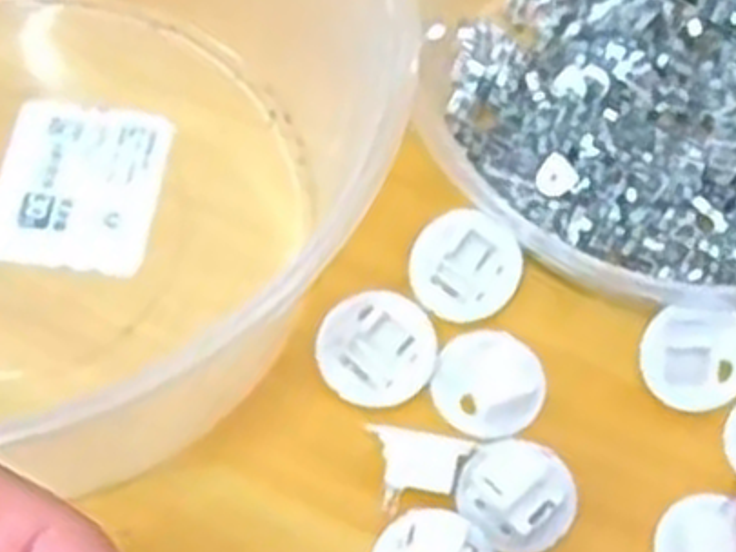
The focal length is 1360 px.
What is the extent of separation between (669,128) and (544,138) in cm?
4.2

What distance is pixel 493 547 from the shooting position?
0.372 metres

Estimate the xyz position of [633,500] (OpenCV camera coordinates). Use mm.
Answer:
(77, 65, 394)

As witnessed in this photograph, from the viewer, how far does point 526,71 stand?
1.448ft

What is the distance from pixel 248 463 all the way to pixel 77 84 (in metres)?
0.140

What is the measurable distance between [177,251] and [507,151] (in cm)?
10.7

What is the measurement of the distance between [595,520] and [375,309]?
3.45 inches

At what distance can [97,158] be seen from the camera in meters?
0.430

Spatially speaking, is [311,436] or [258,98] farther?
[258,98]

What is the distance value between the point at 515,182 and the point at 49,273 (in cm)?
14.4

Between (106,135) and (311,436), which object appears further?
(106,135)

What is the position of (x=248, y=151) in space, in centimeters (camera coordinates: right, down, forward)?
(-3.8, -3.9, 43.1)

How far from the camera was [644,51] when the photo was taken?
0.447 metres

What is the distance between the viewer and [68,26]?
448 mm

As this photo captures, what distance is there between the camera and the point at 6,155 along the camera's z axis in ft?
1.407

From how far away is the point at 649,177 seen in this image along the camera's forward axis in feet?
1.398

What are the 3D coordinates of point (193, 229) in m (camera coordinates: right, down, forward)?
(-0.053, -0.014, 0.417)

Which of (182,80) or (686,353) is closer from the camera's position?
(686,353)

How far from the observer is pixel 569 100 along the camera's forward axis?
43.5 cm

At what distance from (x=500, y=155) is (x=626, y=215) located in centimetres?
4.4

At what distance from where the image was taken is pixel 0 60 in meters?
0.439
